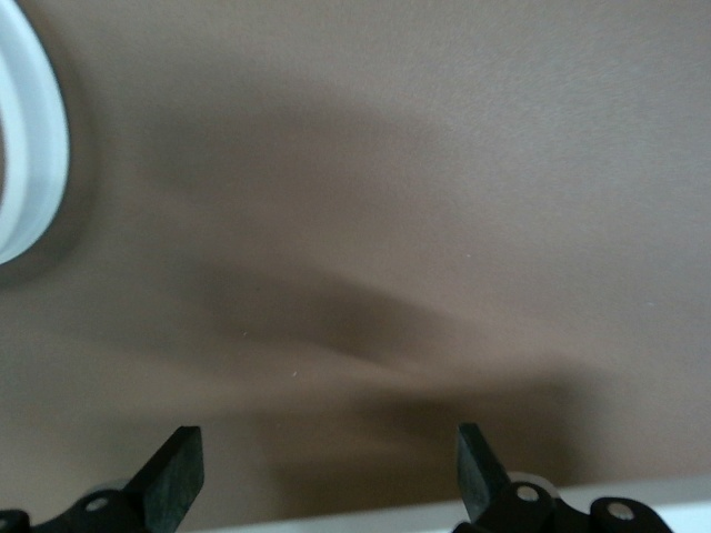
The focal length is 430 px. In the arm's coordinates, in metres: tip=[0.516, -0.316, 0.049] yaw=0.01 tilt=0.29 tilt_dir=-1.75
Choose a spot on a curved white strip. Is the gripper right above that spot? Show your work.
Curved white strip: pixel (33, 117)
Going straight down, the gripper lands at: (345, 348)
Offset right in the image ≈ -0.123 m
Offset up in the image ≈ 0.115 m
Image right, in the arm's axes = (cos(yaw), sin(yaw)) = (cos(0.01), sin(0.01)) = (1.000, 0.010)
Image up, in the arm's axes = (-sin(yaw), cos(yaw)) = (-0.010, 1.000)
Move = offset right * image right + offset up * image up = -0.123 * (1.000, 0.010) + 0.115 * (-0.010, 1.000) = (-0.124, 0.114) m
New position = tip + move = (0.516, -0.316) + (-0.124, 0.114) = (0.392, -0.202) m
Length of the move = sqrt((-0.124)^2 + 0.114^2) = 0.168 m
Lined up (within 0.02 m)? 0.168 >= 0.02, so no
